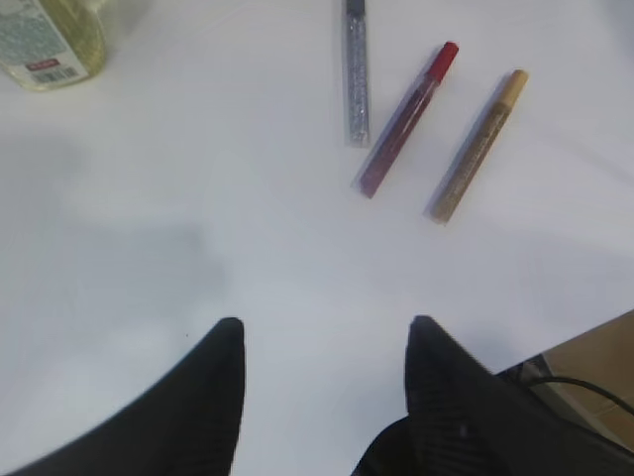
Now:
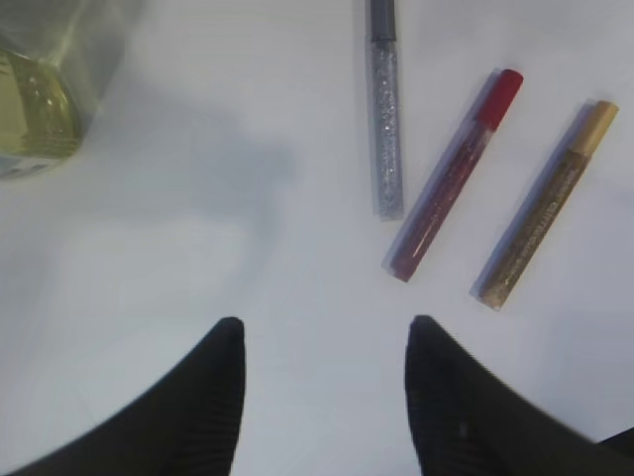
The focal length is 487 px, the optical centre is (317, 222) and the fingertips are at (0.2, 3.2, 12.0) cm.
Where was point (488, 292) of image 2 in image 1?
[438, 207]
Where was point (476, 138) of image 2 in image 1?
[426, 88]
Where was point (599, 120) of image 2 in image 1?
[516, 82]
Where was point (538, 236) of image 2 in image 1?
[476, 162]
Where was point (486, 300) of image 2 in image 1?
[436, 219]
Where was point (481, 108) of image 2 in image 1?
[430, 68]
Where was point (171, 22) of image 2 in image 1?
out of view
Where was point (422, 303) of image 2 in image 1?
[383, 218]
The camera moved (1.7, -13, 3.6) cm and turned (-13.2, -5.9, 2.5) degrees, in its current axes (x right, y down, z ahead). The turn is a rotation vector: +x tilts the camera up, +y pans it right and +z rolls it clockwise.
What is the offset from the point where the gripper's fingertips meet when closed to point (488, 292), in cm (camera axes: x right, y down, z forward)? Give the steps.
In image 1: (438, 207)
Lens distortion: small
Without the rotation = (438, 207) rotated by (13.2, 5.9, -2.5) degrees = (495, 82)
Parallax in y = 82 - 292 = -210 px
Pixels from centre = 82 - 222 = -140 px
Depth = (focal length * move down - pixels from centre * move ahead) / parallax = (487 * (-13) - (-140) * 3.6) / (-210) = (-6331 - (-504)) / (-210) = -5827 / (-210) = 27.7 cm
Right of the camera = (x - centre x) * depth / focal length = (488 - 317) * 27.7 / 487 = 9.7 cm
Down from the camera = (y - centre y) * depth / focal length = (292 - 222) * 27.7 / 487 = 4.0 cm
From the fingertips = (right, down, depth) - fingertips = (9.7, 4.0, 27.7) - (0.2, 3.2, 12.0) = (9.5, 0.8, 15.7) cm
If I closed now, would that point be between the fingertips? no
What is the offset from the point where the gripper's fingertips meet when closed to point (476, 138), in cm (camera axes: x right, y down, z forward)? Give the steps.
In image 1: (426, 88)
Lens distortion: small
Without the rotation = (426, 88) rotated by (13.2, 5.9, -2.5) degrees = (485, -57)
Parallax in y = -57 - 138 = -195 px
Pixels from centre = -57 - 222 = -279 px
Depth = (focal length * move down - pixels from centre * move ahead) / parallax = (487 * (-13) - (-279) * 3.6) / (-195) = (-6331 - (-1004.4)) / (-195) = -5326.6 / (-195) = 27.3 cm
Right of the camera = (x - centre x) * depth / focal length = (476 - 317) * 27.3 / 487 = 8.9 cm
Down from the camera = (y - centre y) * depth / focal length = (138 - 222) * 27.3 / 487 = -4.7 cm
From the fingertips = (right, down, depth) - fingertips = (8.9, -4.7, 27.3) - (0.2, 3.2, 12.0) = (8.7, -7.9, 15.3) cm
If I closed now, would that point be between the fingertips? no
